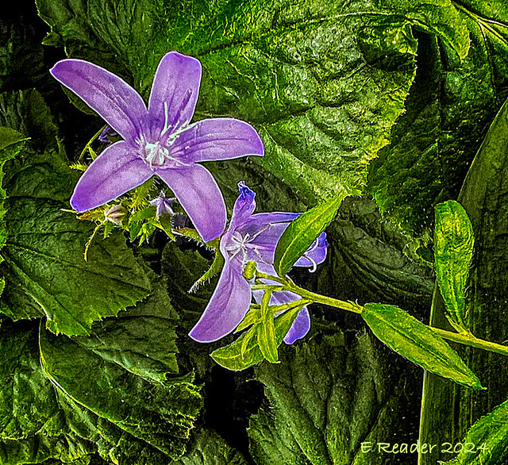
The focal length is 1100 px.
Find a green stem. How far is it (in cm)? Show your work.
Pixel: (311, 294)
Edge pixels: (255, 274), (361, 312)
Apparent size = √((361 - 255)² + (312 - 274)²) = 113 px
Real size ≈ 1.8 cm
Distance = focal length · real size / apparent size = 1100 · 1.8 / 113 = 17.5 cm
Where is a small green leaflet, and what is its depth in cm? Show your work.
Pixel: (453, 259)
Edge pixels: (450, 200), (459, 332)
Apparent size = √((459 - 450)² + (332 - 200)²) = 132 px
Real size ≈ 2.2 cm
Distance = focal length · real size / apparent size = 1100 · 2.2 / 132 = 18.3 cm
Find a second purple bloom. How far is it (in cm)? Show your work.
Pixel: (259, 251)
Edge pixels: (221, 337), (273, 213)
Apparent size = √((273 - 221)² + (337 - 213)²) = 134 px
Real size ≈ 2.3 cm
Distance = focal length · real size / apparent size = 1100 · 2.3 / 134 = 18.9 cm
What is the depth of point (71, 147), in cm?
22.6
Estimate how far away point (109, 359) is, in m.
0.212
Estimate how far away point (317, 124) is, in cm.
20.0
